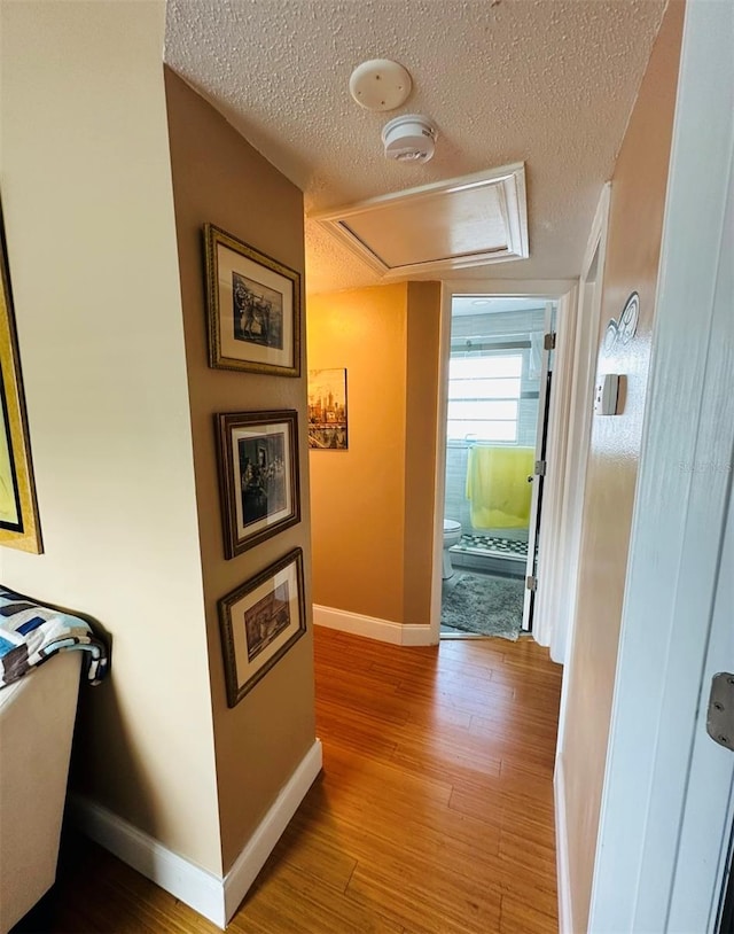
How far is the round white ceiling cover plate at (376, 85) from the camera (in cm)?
83.6
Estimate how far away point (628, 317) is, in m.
0.81
